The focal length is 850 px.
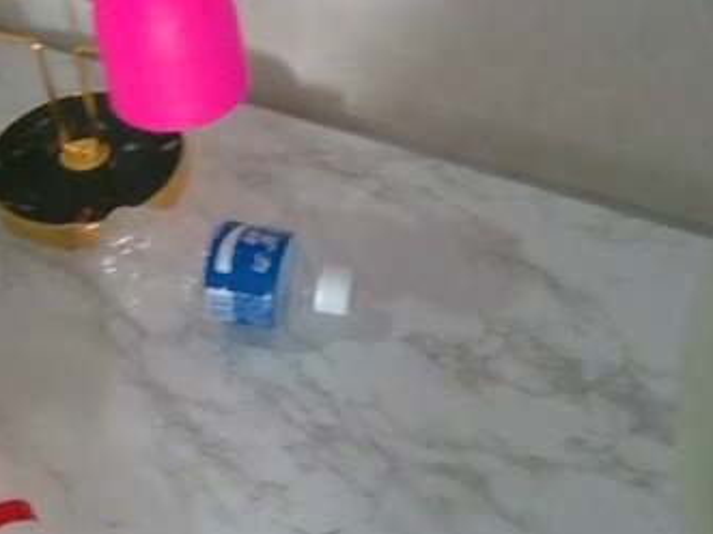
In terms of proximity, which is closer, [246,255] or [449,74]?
[246,255]

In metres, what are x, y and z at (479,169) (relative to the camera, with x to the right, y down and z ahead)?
(0.091, -0.074, 0.656)

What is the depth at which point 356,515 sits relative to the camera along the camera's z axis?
470 mm

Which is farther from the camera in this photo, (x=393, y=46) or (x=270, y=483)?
(x=393, y=46)

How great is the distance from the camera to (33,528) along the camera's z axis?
1.321ft

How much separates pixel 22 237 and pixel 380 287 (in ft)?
0.853

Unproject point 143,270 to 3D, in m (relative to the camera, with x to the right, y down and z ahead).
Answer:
(-0.149, 0.002, 0.581)

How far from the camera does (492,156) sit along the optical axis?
0.675m

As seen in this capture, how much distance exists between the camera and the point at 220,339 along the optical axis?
545mm

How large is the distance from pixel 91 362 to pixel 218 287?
0.331 feet

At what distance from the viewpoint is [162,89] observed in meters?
0.447

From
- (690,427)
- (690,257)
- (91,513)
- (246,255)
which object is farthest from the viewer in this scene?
(690,257)

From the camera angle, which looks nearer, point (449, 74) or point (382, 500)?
point (382, 500)

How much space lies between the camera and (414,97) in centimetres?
66.4

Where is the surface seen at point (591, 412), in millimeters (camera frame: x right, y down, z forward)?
(139, 87, 519)

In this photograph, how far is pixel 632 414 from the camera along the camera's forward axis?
0.519 m

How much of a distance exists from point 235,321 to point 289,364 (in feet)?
0.144

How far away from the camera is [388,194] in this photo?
635mm

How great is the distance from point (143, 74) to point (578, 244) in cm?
32.5

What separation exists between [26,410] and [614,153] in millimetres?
442

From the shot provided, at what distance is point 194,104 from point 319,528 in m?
0.242

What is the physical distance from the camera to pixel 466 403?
1.706 feet

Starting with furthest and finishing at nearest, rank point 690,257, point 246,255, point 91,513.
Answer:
point 690,257, point 246,255, point 91,513
